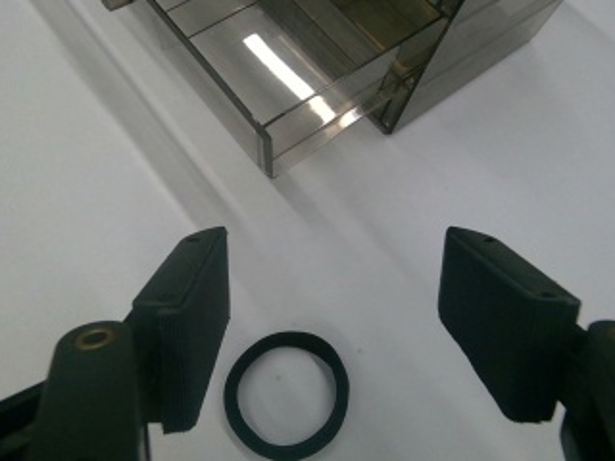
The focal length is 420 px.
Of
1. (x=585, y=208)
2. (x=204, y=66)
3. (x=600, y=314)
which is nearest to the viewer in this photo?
(x=204, y=66)

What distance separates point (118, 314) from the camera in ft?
0.540

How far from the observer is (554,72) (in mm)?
256

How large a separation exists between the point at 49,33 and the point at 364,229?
19.1cm

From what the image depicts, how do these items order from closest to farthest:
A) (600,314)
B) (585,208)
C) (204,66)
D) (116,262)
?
(204,66)
(116,262)
(600,314)
(585,208)

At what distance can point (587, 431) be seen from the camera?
63mm

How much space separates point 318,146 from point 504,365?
14.2 cm

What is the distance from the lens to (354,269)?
187 mm

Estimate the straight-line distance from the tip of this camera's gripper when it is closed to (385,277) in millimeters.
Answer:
81

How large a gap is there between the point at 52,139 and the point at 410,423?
0.655ft

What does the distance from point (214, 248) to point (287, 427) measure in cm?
9.9

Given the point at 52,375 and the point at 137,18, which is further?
the point at 137,18

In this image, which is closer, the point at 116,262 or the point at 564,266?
the point at 116,262

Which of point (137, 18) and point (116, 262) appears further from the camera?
point (137, 18)

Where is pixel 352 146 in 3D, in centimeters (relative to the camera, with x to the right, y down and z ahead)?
(2.3, -4.2, 21.2)

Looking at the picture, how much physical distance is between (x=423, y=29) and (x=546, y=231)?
0.120 metres

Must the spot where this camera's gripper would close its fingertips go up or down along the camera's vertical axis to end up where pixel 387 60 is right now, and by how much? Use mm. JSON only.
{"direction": "up", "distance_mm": 73}

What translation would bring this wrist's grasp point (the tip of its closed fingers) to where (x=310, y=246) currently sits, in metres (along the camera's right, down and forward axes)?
(-0.006, -0.001, 0.075)

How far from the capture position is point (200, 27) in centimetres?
22.8

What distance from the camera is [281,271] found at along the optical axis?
0.181 metres

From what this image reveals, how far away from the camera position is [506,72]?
24.9cm

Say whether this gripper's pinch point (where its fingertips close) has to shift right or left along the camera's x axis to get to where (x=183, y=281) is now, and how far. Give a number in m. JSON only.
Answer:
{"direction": "left", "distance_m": 0.030}

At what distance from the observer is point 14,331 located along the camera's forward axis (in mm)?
156

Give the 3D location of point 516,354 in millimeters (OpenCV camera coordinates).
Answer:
(37, 22, 75)

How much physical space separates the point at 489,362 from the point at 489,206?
0.470ft

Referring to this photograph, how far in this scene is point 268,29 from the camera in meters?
0.234

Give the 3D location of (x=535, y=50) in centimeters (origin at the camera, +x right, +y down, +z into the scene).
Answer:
(14.1, -11.2, 26.0)
